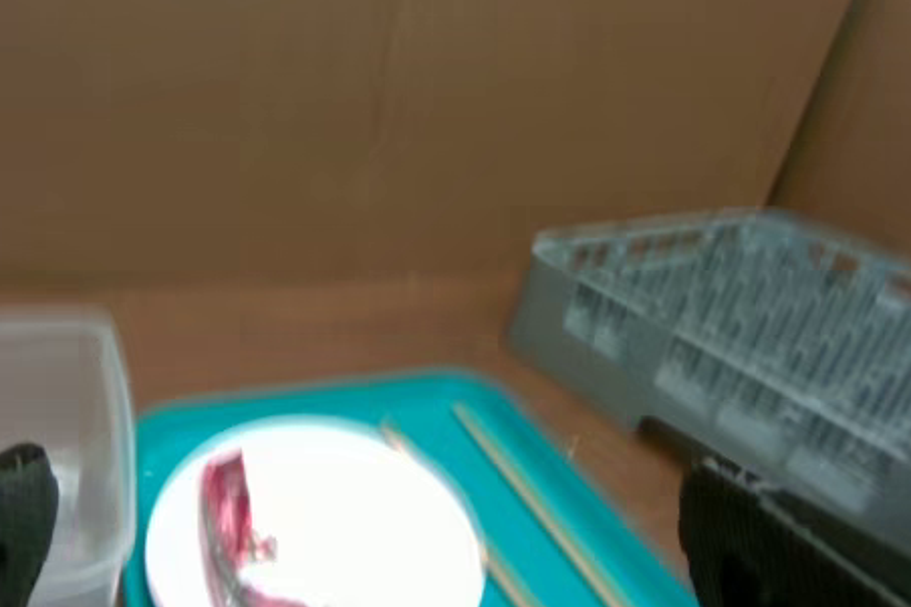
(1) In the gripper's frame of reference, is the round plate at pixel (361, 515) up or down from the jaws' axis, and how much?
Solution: 0.253 m down.
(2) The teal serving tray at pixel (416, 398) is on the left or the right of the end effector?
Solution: Right.
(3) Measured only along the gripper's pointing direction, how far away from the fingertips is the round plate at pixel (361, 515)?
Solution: 0.219 m.
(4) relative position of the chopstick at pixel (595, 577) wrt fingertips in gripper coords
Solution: 0.137 m right, then 0.278 m down, then 0.195 m forward.
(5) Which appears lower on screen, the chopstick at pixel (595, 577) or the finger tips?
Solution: The chopstick at pixel (595, 577).
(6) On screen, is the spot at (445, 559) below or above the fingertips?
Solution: Below.
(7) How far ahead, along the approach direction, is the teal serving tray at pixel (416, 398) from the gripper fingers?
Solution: 0.352 m.
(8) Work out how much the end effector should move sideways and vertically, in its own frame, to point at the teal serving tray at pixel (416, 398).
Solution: 0.038 m right, then 0.269 m down.
